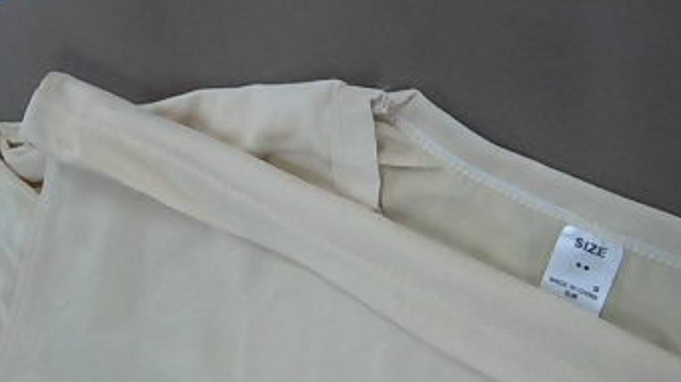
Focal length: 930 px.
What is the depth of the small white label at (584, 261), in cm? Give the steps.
True size ≈ 2.3 cm
Edge pixels: (569, 298), (595, 237)
Size in the image = sqrt((595 - 569)^2 + (298 - 237)^2) = 66 px
Depth = focal length * true size / size in the image = 930 * 2.3 / 66 = 32.4 cm
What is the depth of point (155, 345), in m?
0.386
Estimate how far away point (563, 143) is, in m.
0.309
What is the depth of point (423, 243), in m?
0.324
